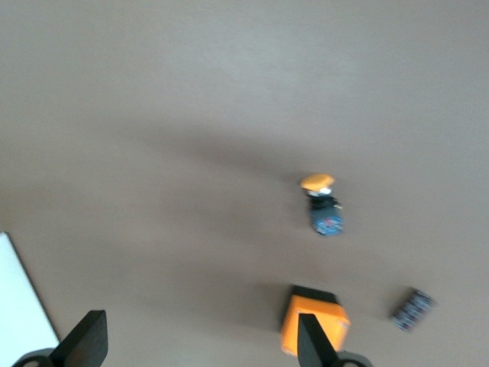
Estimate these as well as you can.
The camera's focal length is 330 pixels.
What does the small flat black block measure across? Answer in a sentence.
From the image, the width of the small flat black block is estimated at 4.3 centimetres.
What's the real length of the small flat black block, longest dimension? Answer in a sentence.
Along its longest axis, the small flat black block measures 6.3 centimetres.
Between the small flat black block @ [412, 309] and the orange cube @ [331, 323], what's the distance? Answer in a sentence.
The distance from the small flat black block to the orange cube is 14.5 centimetres.
